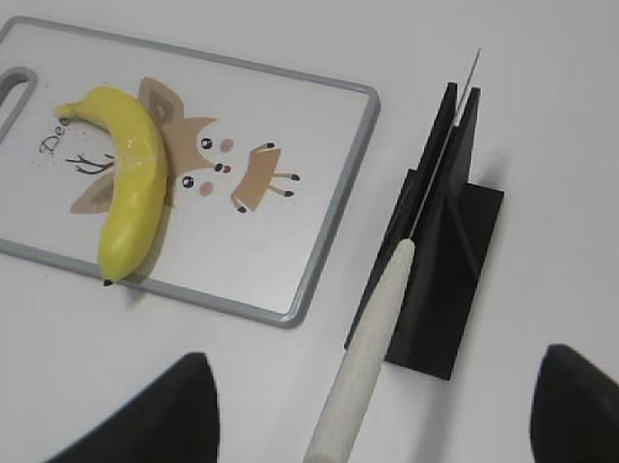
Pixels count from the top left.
Q: How far ahead of the fingertips, along the gripper's axis, is the black stand @ (443, 272)? Answer in cm. Answer in JSON.
A: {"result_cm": 29.2}
Q: The black stand @ (443, 272), relative to the gripper: left side or right side? Answer in JSON.
A: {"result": "right"}
